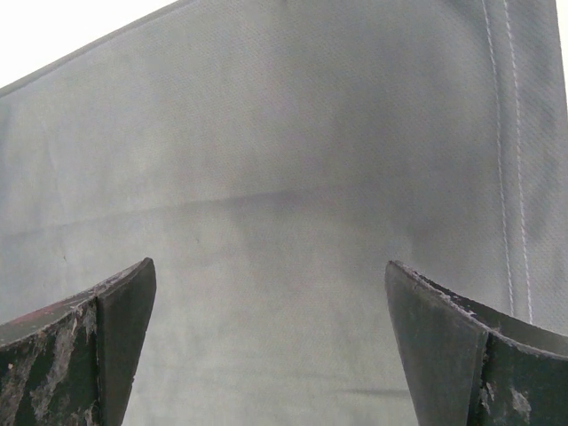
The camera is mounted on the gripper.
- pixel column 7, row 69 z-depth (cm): 24.5
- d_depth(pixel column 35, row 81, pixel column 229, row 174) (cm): 4.3
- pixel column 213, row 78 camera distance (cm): 18.7
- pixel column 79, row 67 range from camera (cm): 22.0
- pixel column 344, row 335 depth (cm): 18.4
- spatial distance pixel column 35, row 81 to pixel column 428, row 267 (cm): 25.2
